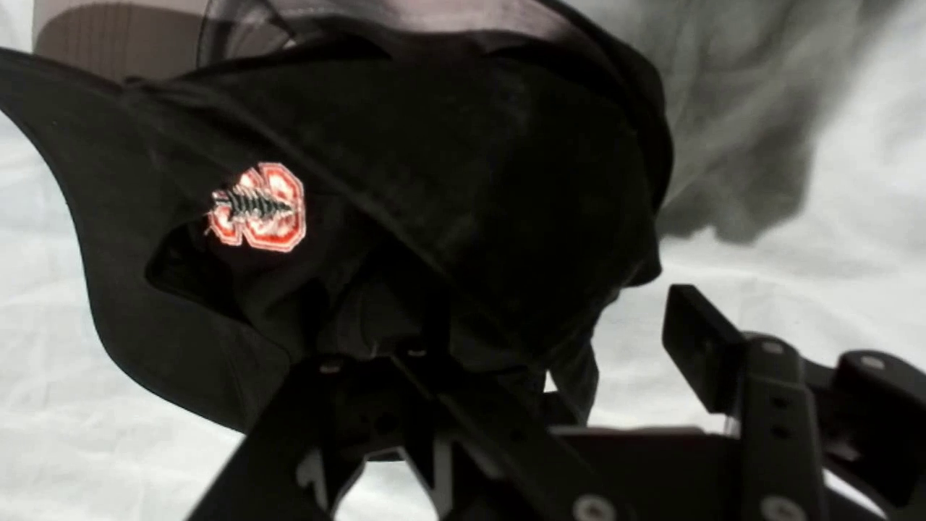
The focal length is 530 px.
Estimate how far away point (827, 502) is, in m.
0.072
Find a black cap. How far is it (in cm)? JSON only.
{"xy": [520, 166], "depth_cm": 12.2}
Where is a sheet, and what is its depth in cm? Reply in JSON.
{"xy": [831, 311], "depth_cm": 21.8}
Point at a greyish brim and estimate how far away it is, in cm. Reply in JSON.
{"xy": [116, 43], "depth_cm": 22.2}
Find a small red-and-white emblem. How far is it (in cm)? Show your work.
Pixel: (261, 205)
Edge pixels: (212, 199), (305, 211)
Size in the image = √((305 - 212)² + (211 - 199)²) = 94 px
True size ≈ 3.7 cm
Depth = focal length × true size / size in the image = 530 × 3.7 / 94 = 20.9 cm
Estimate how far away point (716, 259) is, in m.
0.219
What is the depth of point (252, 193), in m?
0.212
